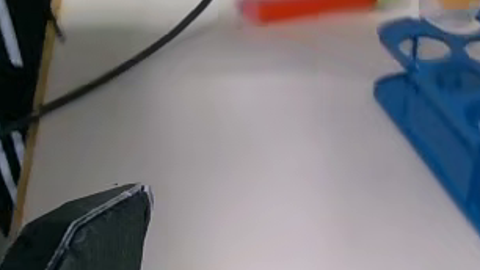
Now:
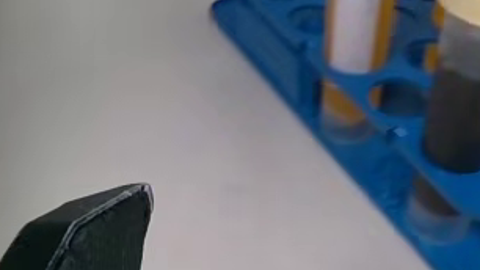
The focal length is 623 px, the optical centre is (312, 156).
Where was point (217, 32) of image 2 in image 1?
[377, 111]
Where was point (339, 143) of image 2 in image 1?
out of view
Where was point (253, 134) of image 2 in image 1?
[416, 227]
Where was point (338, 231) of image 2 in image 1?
out of view
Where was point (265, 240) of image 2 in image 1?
out of view
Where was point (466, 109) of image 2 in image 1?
out of view
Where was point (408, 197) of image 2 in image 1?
out of view
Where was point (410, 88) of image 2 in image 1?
out of view
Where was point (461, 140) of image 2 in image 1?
out of view
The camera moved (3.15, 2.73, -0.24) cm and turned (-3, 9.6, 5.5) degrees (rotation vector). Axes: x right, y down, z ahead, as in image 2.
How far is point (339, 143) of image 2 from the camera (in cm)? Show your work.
Match in image 1: out of view, so can't triangulate
Depth ≈ 29.6 cm
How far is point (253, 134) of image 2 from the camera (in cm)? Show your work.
Match in image 1: (416, 227)
Lens distortion: small
Without the rotation = (416, 227) rotated by (3, -9.6, -5.5) degrees = (315, 188)
Shift in x = 315 − 253 = 62 px
Pixels from centre = 315 − 312 = 3 px
Depth = (focal length × move right − pixels from centre × move ahead) / shift = (623 × 3.15 − 3 × (-0.24)) / 62 = (1962.45 − (-0.72)) / 62 = 1963.17 / 62 = 31.7 cm
